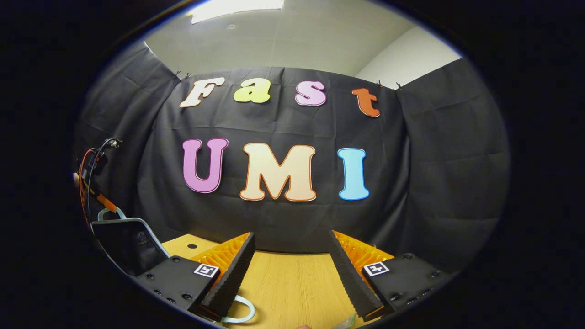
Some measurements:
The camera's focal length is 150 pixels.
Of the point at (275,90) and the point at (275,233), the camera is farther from the point at (275,90).
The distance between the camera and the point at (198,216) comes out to 23 inches.
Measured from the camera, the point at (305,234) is 25 inches away.
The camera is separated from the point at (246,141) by 27 inches.
